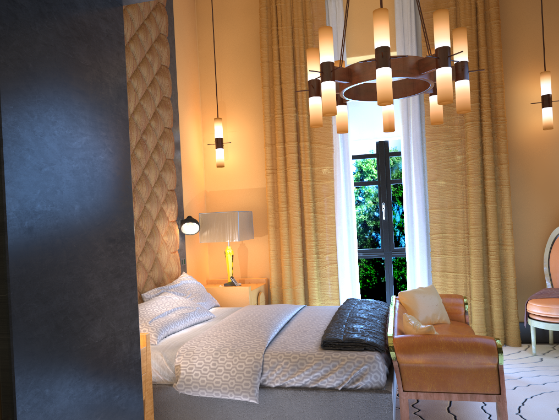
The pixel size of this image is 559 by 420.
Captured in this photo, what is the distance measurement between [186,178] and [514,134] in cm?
333

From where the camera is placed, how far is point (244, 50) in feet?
18.0

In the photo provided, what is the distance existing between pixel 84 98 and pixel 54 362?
0.77 metres

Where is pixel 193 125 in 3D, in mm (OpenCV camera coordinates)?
(-948, -929, 5390)

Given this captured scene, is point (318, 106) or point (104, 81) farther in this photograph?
point (318, 106)

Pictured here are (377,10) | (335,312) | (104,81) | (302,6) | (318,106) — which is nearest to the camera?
(104,81)

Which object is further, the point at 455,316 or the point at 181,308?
the point at 455,316

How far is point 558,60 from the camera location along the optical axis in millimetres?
4728

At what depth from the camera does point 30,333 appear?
48.2 inches

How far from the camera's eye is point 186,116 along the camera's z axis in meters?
5.23

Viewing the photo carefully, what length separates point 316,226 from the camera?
514cm

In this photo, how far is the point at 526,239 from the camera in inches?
188

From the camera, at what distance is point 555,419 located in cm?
298

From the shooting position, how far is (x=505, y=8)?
4.85 m

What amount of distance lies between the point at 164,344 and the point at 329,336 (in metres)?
1.13

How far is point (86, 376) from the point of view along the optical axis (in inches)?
56.0

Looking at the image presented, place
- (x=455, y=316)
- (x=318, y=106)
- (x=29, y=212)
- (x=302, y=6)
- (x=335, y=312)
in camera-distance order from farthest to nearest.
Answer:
1. (x=302, y=6)
2. (x=455, y=316)
3. (x=335, y=312)
4. (x=318, y=106)
5. (x=29, y=212)

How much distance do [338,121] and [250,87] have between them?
211 centimetres

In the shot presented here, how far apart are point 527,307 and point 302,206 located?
2323 mm

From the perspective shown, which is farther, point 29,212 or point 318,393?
point 318,393

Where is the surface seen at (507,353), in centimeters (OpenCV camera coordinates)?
(206, 130, 439)

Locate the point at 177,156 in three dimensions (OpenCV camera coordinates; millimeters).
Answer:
(-1006, -531, 4845)

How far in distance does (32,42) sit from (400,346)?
2.35m
